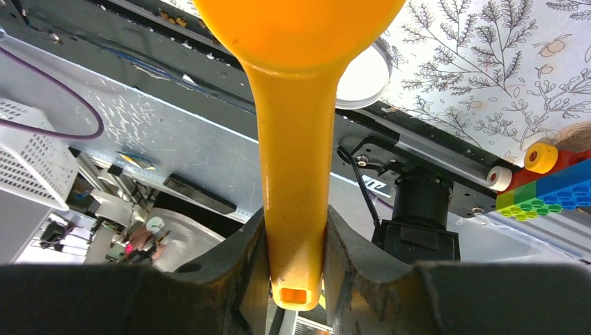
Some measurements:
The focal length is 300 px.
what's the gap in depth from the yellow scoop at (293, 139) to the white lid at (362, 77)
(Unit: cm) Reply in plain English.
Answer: The gap is 19.0 cm.
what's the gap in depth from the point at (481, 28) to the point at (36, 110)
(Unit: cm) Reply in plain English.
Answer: The gap is 35.0 cm.
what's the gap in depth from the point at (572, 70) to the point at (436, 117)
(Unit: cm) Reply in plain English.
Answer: The gap is 7.8 cm.
